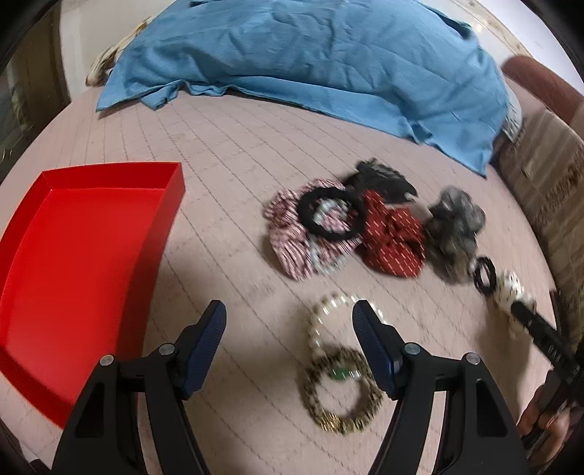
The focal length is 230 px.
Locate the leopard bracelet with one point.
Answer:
[341,402]

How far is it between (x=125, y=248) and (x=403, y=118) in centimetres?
54.2

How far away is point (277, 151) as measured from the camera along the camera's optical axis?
0.869 ft

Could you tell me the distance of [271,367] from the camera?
0.446 ft

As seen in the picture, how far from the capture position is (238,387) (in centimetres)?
12.4

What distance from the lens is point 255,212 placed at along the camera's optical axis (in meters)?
0.207

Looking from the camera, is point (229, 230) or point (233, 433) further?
point (229, 230)

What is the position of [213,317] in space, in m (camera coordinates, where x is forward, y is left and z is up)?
(0.094, 0.035, -0.033)

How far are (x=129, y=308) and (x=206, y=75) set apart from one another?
464 mm

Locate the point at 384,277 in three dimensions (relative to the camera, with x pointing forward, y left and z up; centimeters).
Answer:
(19.2, -8.7, -3.0)

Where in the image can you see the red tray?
(73, 248)

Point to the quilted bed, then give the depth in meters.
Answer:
[226, 183], 0.221 meters

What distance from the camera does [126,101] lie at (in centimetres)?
30.7

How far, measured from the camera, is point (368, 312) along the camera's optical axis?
93 mm

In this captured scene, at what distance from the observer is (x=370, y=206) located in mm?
200

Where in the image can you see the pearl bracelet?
(328, 322)

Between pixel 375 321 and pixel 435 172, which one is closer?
pixel 375 321

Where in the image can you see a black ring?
(330,215)

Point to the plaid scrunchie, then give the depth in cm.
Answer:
[302, 238], 16.5 cm

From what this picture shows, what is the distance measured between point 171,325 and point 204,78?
0.473 meters

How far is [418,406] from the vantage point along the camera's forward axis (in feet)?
0.142

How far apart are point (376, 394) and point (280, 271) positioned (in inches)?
4.91

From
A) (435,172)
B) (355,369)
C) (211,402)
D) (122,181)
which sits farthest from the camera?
(435,172)
